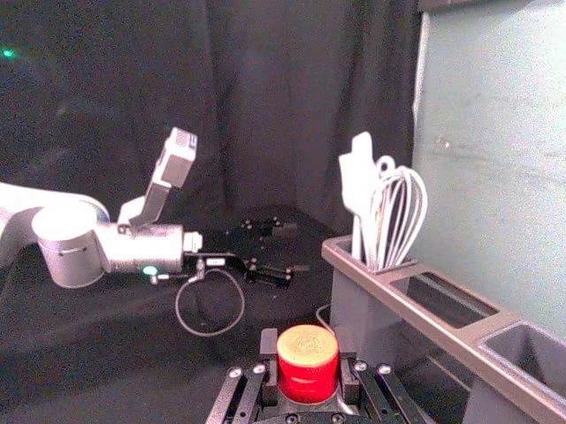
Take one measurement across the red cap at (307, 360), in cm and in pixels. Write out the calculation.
Real size ≈ 2.7 cm
Edge pixels: (307, 324), (307, 403)
Size in the image = 403 - 324 = 79 px
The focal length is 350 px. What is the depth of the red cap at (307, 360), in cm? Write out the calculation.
Depth = focal length * real size / size in the image = 350 * 2.7 / 79 = 12.0 cm
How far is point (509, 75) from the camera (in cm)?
67.6
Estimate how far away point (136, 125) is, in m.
0.748
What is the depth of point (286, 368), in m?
0.120
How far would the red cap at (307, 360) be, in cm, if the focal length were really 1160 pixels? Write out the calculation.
Depth = focal length * real size / size in the image = 1160 * 2.7 / 79 = 39.6 cm
